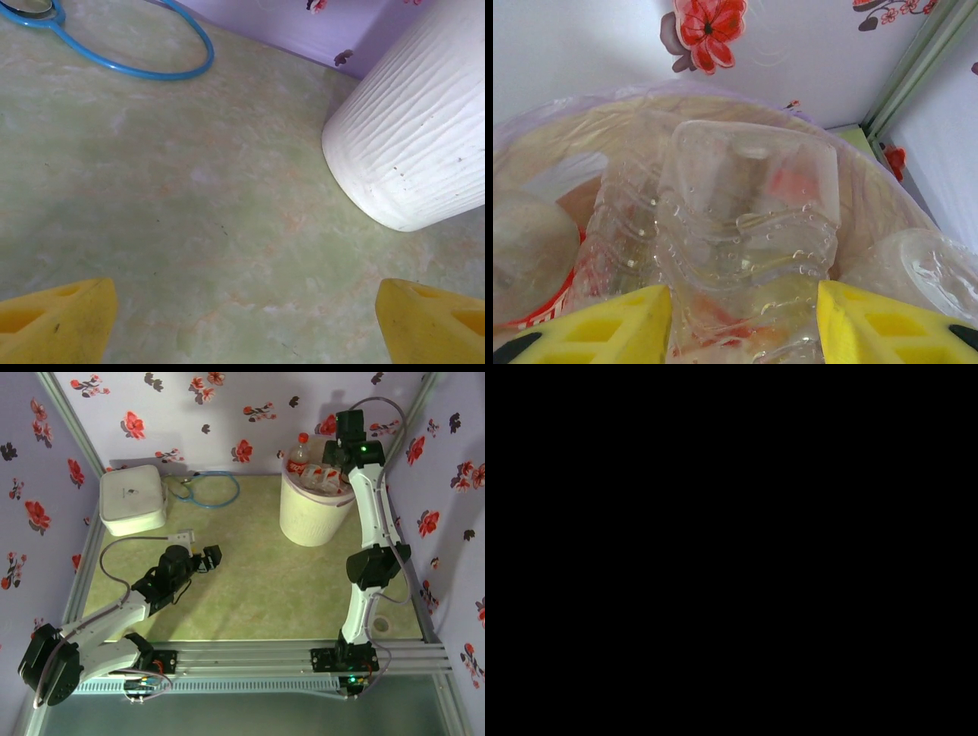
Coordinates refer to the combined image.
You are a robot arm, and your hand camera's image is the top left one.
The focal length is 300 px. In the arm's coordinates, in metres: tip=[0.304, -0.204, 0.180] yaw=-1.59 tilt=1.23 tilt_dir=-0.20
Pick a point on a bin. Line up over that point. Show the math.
Bin: pixel (416, 135)
Where the gripper would land: (140, 348)
Error right in the picture ≈ 0.209 m
Error up in the picture ≈ 0.195 m
Picture right, in the arm's axes = (cos(yaw), sin(yaw)) = (cos(-1.59), sin(-1.59)) = (-0.019, -1.000)
Picture up, in the arm's axes = (-sin(yaw), cos(yaw)) = (1.000, -0.019)
Move = error right * picture right + error up * picture up = 0.209 * (-0.019, -1.000) + 0.195 * (1.000, -0.019) = (0.191, -0.213) m
Goal = tip + move = (0.304, -0.204) + (0.191, -0.213) = (0.495, -0.417) m
Length of the move = sqrt(0.191^2 + (-0.213)^2) = 0.286 m
Already lined up (within 0.02 m)? 0.286 >= 0.02, so no
